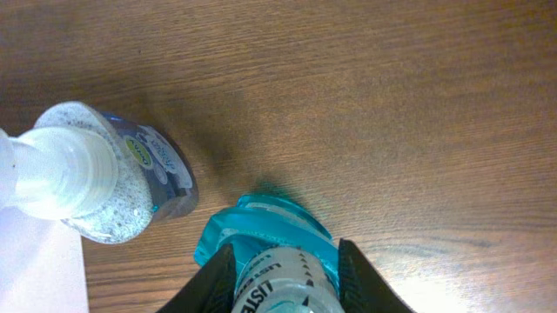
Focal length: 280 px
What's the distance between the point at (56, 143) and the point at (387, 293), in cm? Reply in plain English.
The Euclidean distance from the point at (56, 143) to the point at (387, 293) measures 13.3 cm.
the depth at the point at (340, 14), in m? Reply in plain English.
From the viewpoint of this photo, the point at (340, 14) is 0.250 m away.
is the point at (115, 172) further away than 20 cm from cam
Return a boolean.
false
